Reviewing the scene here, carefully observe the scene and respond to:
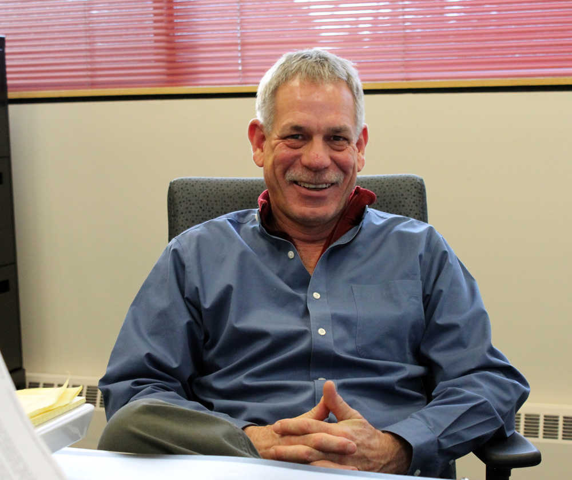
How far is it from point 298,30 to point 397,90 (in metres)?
0.42

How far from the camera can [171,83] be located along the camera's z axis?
2.49 m

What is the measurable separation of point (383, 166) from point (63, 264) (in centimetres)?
125

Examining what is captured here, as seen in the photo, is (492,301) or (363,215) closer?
(363,215)

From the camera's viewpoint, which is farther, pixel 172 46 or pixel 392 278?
pixel 172 46

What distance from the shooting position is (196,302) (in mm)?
1416

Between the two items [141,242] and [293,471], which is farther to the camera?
[141,242]

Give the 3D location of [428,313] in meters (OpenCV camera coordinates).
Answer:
(0.30, 0.15, 1.41)

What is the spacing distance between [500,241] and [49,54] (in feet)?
5.91

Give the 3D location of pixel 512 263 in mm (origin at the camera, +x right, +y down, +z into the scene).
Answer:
(726, 75, 2172)

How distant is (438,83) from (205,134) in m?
0.80

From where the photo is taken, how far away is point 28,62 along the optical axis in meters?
2.62

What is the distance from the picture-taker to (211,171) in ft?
7.77

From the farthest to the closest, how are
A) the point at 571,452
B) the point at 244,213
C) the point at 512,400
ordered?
the point at 571,452 → the point at 244,213 → the point at 512,400

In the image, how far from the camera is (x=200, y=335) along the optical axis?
56.0 inches

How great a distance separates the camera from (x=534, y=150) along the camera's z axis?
212cm

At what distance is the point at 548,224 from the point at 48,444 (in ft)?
5.92

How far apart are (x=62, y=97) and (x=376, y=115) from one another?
1.17 meters

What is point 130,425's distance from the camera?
832 mm

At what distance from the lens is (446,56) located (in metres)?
2.24

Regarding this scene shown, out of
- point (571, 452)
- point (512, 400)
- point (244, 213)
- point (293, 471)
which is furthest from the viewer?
point (571, 452)

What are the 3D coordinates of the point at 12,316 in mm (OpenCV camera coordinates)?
(-1016, 285, 2518)

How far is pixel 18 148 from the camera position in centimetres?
256
